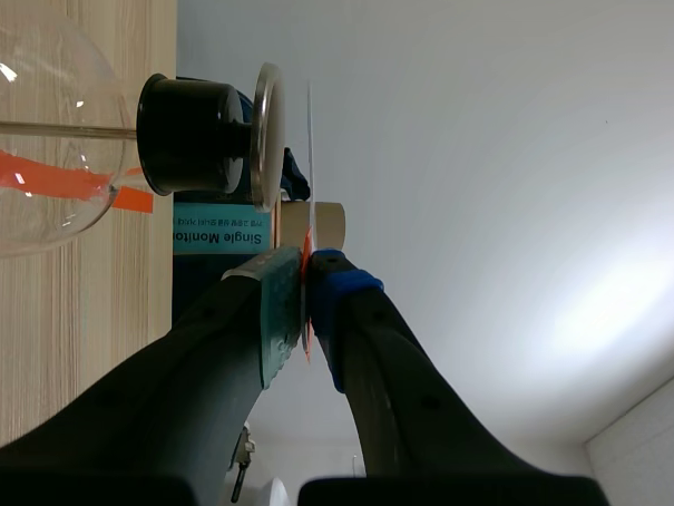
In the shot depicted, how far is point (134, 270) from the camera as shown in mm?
399

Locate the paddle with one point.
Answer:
[310, 155]

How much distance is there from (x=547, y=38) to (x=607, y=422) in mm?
2068

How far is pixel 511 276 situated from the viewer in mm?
1323

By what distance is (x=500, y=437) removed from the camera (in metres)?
2.310

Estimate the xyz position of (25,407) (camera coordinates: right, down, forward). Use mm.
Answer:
(-182, 90, 255)

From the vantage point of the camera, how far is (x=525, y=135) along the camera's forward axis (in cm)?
96.5

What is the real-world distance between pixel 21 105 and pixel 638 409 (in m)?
2.480

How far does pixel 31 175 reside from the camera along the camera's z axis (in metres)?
0.130

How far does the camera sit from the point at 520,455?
2.351 metres

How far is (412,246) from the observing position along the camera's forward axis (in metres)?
1.236

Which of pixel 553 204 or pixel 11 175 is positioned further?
pixel 553 204

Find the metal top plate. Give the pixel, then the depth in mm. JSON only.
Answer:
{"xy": [266, 139], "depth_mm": 130}

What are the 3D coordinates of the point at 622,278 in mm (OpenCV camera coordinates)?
(881, 78, 1312)

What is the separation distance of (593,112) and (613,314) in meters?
0.840

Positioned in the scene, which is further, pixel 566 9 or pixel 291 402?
pixel 291 402

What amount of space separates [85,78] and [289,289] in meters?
0.098

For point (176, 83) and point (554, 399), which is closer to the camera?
point (176, 83)

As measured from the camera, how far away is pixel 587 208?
3.656 feet
